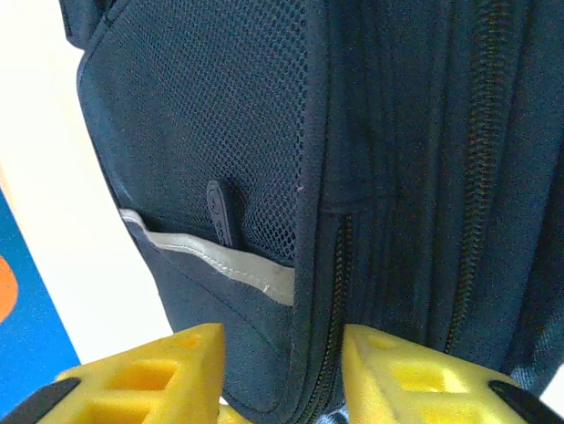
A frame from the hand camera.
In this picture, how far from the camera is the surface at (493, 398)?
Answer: 5.9 cm from the camera.
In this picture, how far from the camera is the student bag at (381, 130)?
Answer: 8.2 cm from the camera.
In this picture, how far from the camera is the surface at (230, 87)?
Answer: 9.8 cm from the camera.
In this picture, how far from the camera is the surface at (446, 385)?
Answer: 6.8 cm from the camera.
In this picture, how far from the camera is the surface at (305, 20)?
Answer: 7.3 cm from the camera.
